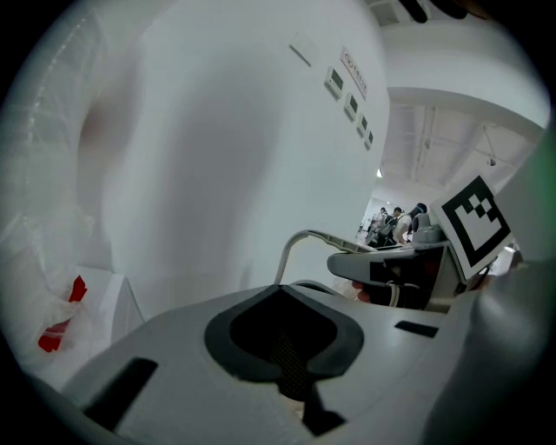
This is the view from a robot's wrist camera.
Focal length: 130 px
**Question:** Give me the depth of the surface at <196, 115>.
Options: 16 cm | 4 cm | 31 cm | 8 cm
**Answer:** 16 cm

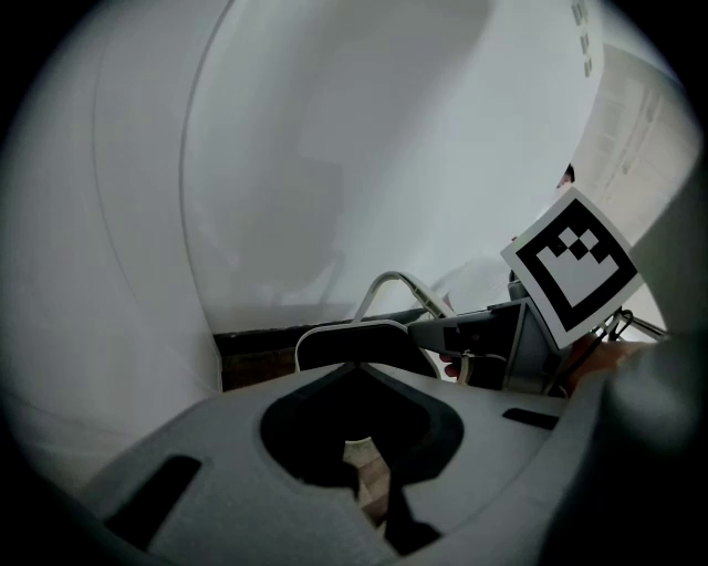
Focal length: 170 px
**Question:** Give me the depth of the surface at <300, 164>.
Options: 46 cm | 22 cm | 15 cm | 32 cm
**Answer:** 15 cm

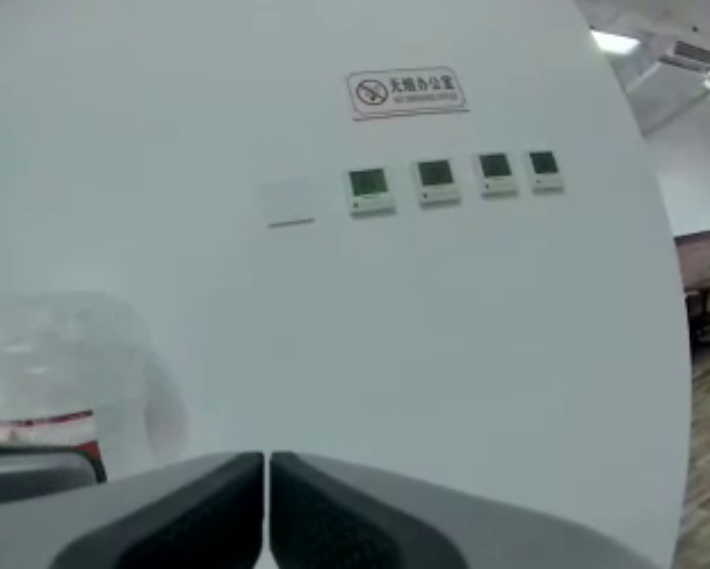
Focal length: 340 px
**Question:** Give me the depth of the surface at <370, 158>.
Options: 42 cm | 27 cm | 65 cm
**Answer:** 65 cm

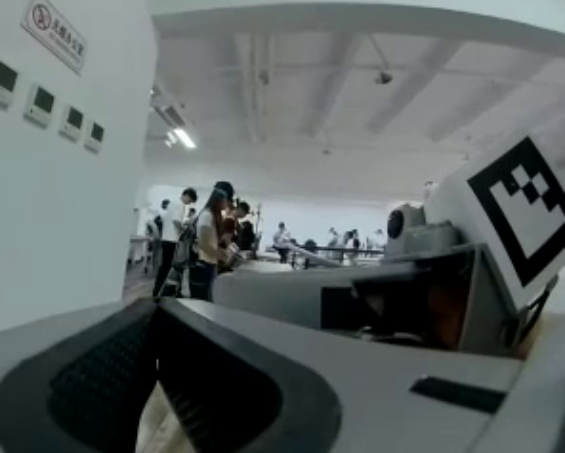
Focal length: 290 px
**Question:** Give me the depth of the surface at <218, 167>.
Options: 80 cm | 489 cm | 146 cm | 267 cm
**Answer:** 489 cm

